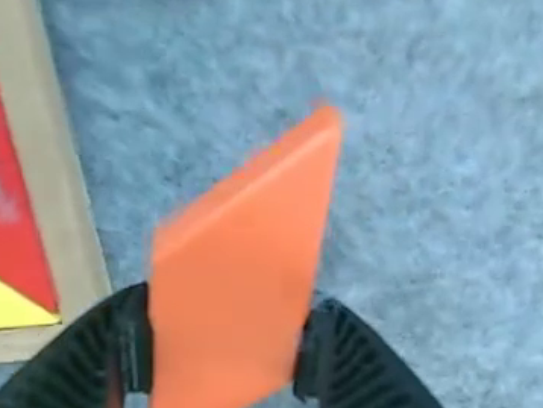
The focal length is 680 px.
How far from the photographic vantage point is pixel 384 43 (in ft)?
0.45

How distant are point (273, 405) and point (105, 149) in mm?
78

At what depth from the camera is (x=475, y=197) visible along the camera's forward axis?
15.1cm

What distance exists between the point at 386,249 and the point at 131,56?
70 millimetres

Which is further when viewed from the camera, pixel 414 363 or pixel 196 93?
pixel 414 363

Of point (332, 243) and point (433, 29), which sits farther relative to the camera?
point (332, 243)

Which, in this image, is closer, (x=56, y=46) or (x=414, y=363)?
(x=56, y=46)

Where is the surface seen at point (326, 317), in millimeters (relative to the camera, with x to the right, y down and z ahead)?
(9, 19, 116)

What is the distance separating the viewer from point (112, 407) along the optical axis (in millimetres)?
97

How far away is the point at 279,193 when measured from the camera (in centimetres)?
10.5

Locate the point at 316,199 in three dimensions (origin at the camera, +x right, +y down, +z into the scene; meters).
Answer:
(0.007, -0.001, 0.106)

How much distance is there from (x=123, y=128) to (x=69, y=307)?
1.70 inches

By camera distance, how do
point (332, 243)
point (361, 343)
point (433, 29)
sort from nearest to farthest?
point (361, 343) → point (433, 29) → point (332, 243)

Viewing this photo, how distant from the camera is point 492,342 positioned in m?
0.17

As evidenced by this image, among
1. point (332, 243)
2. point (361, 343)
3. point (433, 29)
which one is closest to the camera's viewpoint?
point (361, 343)

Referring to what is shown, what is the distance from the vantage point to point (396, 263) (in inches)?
6.22

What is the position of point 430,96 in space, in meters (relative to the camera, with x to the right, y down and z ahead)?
(0.032, -0.022, 0.141)

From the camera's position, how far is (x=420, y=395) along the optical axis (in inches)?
3.81

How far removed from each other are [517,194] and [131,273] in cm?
8.9

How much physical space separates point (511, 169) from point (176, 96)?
7.3cm

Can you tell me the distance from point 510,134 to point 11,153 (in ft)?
0.34

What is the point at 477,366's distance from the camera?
6.69 inches

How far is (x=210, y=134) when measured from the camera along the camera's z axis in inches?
5.72
